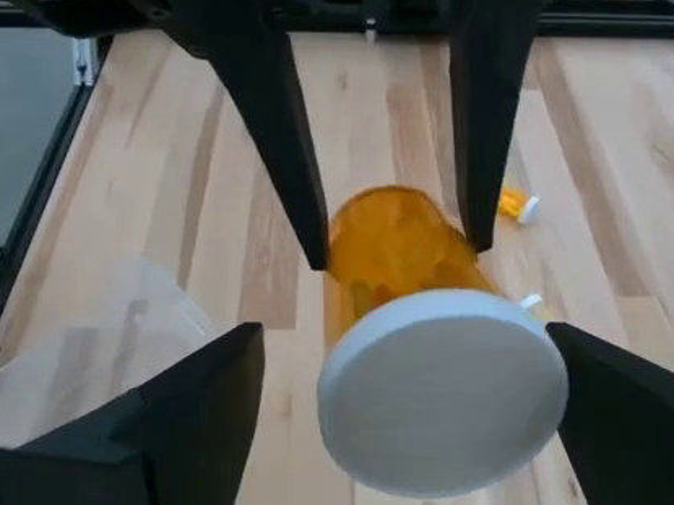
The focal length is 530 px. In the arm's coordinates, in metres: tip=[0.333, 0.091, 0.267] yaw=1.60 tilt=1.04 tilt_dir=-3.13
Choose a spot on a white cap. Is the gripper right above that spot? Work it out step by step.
White cap: at (442, 387)
Going straight down, the gripper lands: below the picture
Error right in the picture: about 0.007 m
Error up in the picture: about -0.014 m (as if seen from straight overhead; perspective puts the point's pixel above the landing spot)
Picture right, in the arm's axes = (cos(yaw), sin(yaw)) = (cos(1.60), sin(1.60)) = (-0.029, 1.000)
Picture up, in the arm's axes = (-sin(yaw), cos(yaw)) = (-1.000, -0.029)
Move = error right * picture right + error up * picture up = 0.007 * (-0.029, 1.000) + (-0.014) * (-1.000, -0.029) = (0.014, 0.007) m
New position = tip + move = (0.333, 0.091) + (0.014, 0.007) = (0.347, 0.098) m
Length of the move = sqrt(0.014^2 + 0.007^2) = 0.016 m
Lined up (within 0.02 m)? 0.016 < 0.02, so yes
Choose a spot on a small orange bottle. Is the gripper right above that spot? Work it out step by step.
Small orange bottle: at (515, 205)
Going straight down, the gripper lands: below the picture
Error right in the picture: about 0.150 m
Error up in the picture: about 0.282 m
Picture right, in the arm's axes = (cos(yaw), sin(yaw)) = (cos(1.60), sin(1.60)) = (-0.029, 1.000)
Picture up, in the arm's axes = (-sin(yaw), cos(yaw)) = (-1.000, -0.029)
Move = error right * picture right + error up * picture up = 0.150 * (-0.029, 1.000) + 0.282 * (-1.000, -0.029) = (-0.286, 0.142) m
New position = tip + move = (0.333, 0.091) + (-0.286, 0.142) = (0.047, 0.233) m
Length of the move = sqrt((-0.286)^2 + 0.142^2) = 0.319 m
Lined up (within 0.02 m)? 0.319 >= 0.02, so no
